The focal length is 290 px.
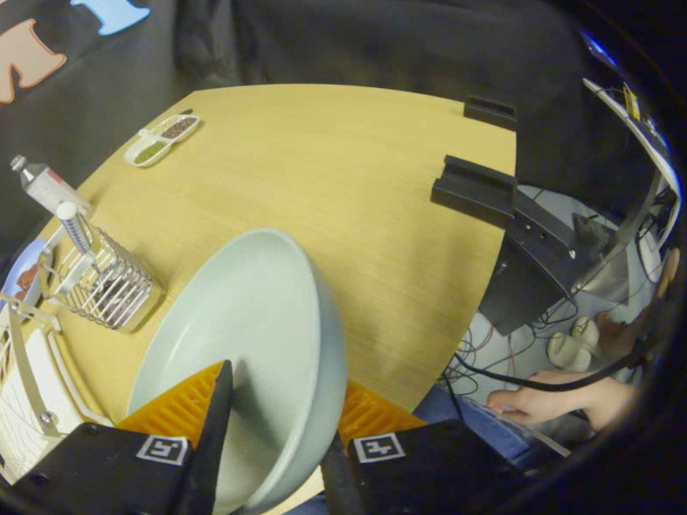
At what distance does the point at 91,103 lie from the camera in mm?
425

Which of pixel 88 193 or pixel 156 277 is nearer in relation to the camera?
pixel 156 277

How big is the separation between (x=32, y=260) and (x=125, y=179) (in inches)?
11.40

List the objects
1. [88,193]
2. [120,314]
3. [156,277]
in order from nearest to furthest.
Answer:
[120,314], [156,277], [88,193]

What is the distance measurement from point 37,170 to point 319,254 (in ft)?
1.563

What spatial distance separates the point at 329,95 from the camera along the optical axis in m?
0.392

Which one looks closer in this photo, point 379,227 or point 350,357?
point 350,357

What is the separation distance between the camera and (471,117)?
0.298 meters

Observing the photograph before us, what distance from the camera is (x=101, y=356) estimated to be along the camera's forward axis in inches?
7.97

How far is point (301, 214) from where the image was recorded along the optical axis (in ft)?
0.842

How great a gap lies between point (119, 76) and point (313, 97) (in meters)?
0.612

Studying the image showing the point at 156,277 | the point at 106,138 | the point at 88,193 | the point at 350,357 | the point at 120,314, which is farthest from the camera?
the point at 106,138

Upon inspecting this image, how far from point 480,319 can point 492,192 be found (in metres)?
0.530

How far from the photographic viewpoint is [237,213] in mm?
276

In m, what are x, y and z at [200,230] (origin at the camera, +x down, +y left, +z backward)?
(-0.034, 0.150, -0.274)

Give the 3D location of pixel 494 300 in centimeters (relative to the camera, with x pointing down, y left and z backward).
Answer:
(10.7, -35.1, -57.9)

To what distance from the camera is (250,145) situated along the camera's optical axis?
35.0cm

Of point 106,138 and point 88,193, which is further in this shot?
point 106,138

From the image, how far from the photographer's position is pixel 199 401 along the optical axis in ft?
0.292

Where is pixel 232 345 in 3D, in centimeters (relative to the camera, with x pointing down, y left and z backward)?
(6.2, 6.4, -15.5)

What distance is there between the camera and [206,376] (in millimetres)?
112

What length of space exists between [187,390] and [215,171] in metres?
0.327

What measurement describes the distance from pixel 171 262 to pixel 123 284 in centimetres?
6.4
